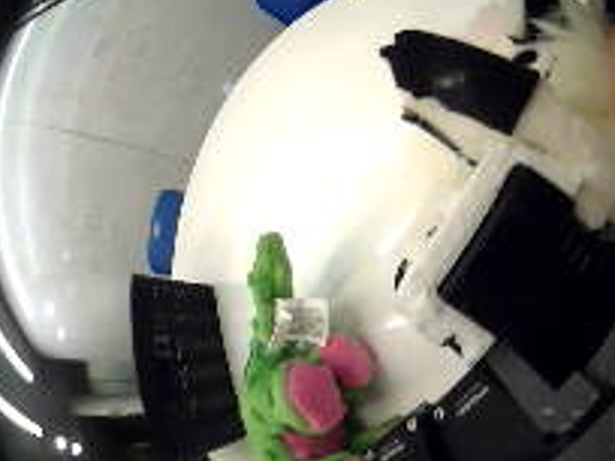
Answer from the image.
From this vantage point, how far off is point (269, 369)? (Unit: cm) ~13.6 cm.
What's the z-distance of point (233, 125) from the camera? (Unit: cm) ~47.8 cm.
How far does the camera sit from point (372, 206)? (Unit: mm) ~155 mm.
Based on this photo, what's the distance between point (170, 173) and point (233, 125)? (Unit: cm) ~162.0 cm.
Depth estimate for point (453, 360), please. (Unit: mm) ~93 mm.
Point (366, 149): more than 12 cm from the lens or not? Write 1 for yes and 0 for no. 1
